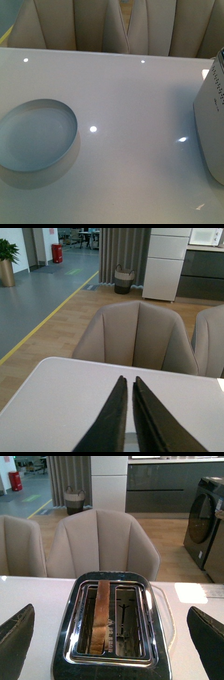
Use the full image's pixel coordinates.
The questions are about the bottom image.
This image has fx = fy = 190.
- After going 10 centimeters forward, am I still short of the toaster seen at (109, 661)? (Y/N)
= N
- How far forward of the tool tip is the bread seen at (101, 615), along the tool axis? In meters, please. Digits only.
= 0.114
